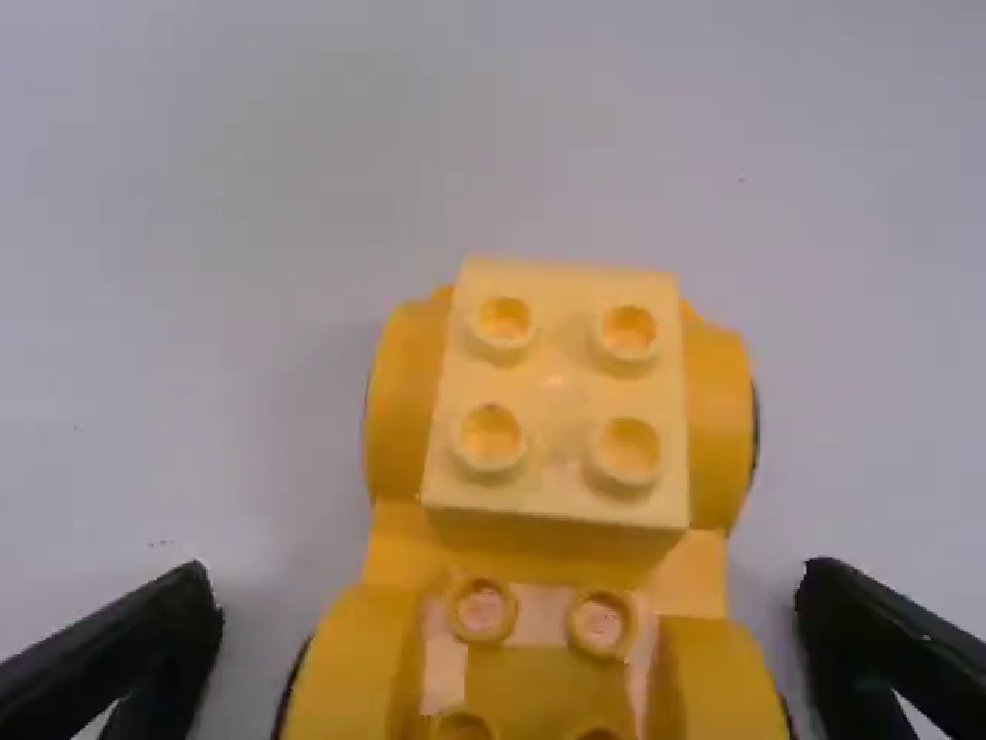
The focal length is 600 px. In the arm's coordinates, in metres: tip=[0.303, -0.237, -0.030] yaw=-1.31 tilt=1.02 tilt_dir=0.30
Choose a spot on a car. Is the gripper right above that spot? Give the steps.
Car: pixel (404, 418)
Going straight down, the gripper lands at: (509, 594)
Offset right in the image ≈ -0.013 m
Offset up in the image ≈ 0.020 m
Image right, in the arm's axes = (cos(yaw), sin(yaw)) = (cos(-1.31), sin(-1.31)) = (0.258, -0.966)
Image up, in the arm's axes = (-sin(yaw), cos(yaw)) = (0.966, 0.258)
Move = offset right * image right + offset up * image up = -0.013 * (0.258, -0.966) + 0.020 * (0.966, 0.258) = (0.016, 0.018) m
Goal = tip + move = (0.303, -0.237) + (0.016, 0.018) = (0.319, -0.219) m
Distance to move = sqrt(0.016^2 + 0.018^2) = 0.024 m
Lined up (within 0.02 m)? 0.024 >= 0.02, so no
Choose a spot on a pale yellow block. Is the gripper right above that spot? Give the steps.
Pale yellow block: pixel (560, 401)
Going straight down, the gripper lands at: (509, 594)
Offset right in the image ≈ 0.009 m
Offset up in the image ≈ 0.017 m
Image right, in the arm's axes = (cos(yaw), sin(yaw)) = (cos(-1.31), sin(-1.31)) = (0.258, -0.966)
Image up, in the arm's axes = (-sin(yaw), cos(yaw)) = (0.966, 0.258)
Move = offset right * image right + offset up * image up = 0.009 * (0.258, -0.966) + 0.017 * (0.966, 0.258) = (0.019, -0.004) m
Goal = tip + move = (0.303, -0.237) + (0.019, -0.004) = (0.322, -0.241) m
Distance to move = sqrt(0.019^2 + (-0.004)^2) = 0.019 m
Lined up (within 0.02 m)? 0.019 < 0.02, so yes
